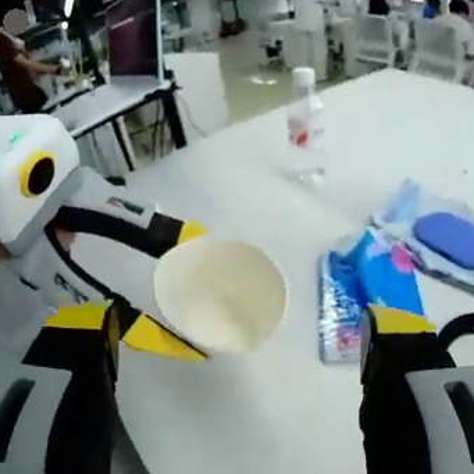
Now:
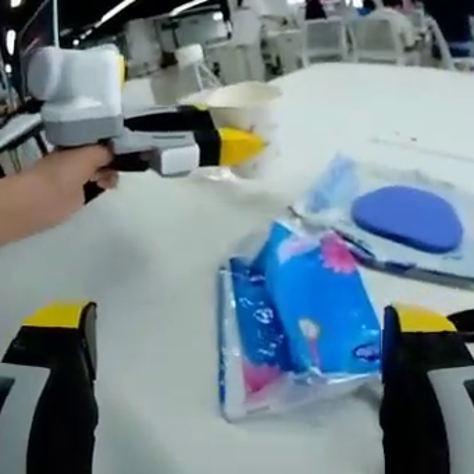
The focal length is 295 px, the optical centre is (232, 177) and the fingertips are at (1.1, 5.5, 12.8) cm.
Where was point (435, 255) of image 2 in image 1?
[466, 270]
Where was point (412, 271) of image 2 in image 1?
[448, 279]
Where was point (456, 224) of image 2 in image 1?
out of view
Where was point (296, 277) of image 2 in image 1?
[377, 272]
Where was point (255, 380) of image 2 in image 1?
[345, 338]
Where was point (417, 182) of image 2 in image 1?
[463, 213]
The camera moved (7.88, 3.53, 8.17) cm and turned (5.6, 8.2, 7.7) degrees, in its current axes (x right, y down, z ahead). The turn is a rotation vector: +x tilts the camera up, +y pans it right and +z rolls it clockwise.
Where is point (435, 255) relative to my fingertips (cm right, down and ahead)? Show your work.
In image 1: (466, 270)
Lens distortion: too large to triangulate
Estimated depth ≈ 19.0 cm
Right of the camera ≈ 16.4 cm
Down from the camera ≈ 6.2 cm
Offset = (right, down, depth) - fingertips = (16.4, 6.2, 19.0) - (1.1, 5.5, 12.8) = (15.3, 0.7, 6.2) cm
Between the fingers? no
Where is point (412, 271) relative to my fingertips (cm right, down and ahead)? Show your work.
In image 1: (448, 279)
Lens distortion: too large to triangulate
Estimated depth ≈ 19.0 cm
Right of the camera ≈ 14.0 cm
Down from the camera ≈ 7.3 cm
Offset = (right, down, depth) - fingertips = (14.0, 7.3, 19.0) - (1.1, 5.5, 12.8) = (12.9, 1.8, 6.2) cm
Between the fingers? no
